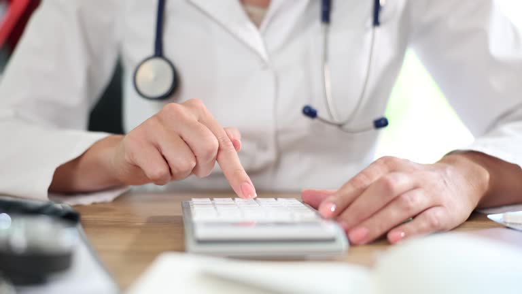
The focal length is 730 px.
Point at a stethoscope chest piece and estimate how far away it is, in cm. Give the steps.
Position in the image: (155, 78)
Edge pixels: (134, 72), (177, 84)
Span in the image = sqrt((177 - 134)**2 + (84 - 72)**2) = 45 px
Physical span ~ 4.9 cm
Depth = focal length * physical span / span in the image = 730 * 4.9 / 45 = 79.5 cm
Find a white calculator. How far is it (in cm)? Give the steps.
Position in the image: (259, 228)
Edge pixels: (183, 221), (345, 236)
Span in the image = sqrt((345 - 183)**2 + (236 - 221)**2) = 163 px
Physical span ~ 10.3 cm
Depth = focal length * physical span / span in the image = 730 * 10.3 / 163 = 46.1 cm
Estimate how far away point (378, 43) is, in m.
0.829
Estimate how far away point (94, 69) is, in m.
0.883
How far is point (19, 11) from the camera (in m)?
0.935
